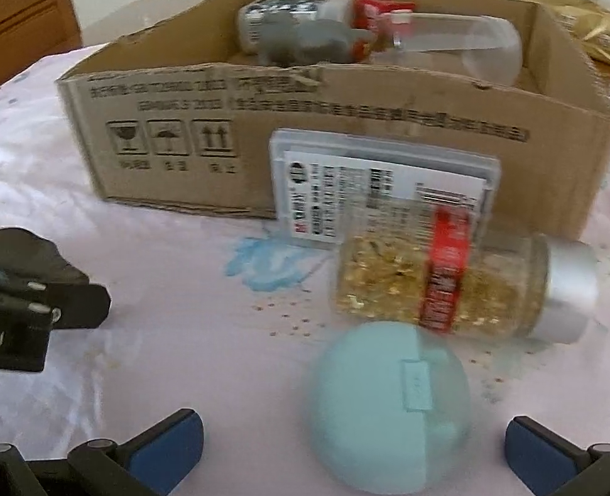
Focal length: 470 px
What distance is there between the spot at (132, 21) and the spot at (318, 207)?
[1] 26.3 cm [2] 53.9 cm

2

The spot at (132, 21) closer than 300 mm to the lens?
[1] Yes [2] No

2

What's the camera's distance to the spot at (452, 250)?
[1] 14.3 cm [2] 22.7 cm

1

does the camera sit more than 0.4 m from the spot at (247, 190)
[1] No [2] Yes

1

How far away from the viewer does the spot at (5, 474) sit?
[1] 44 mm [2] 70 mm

2

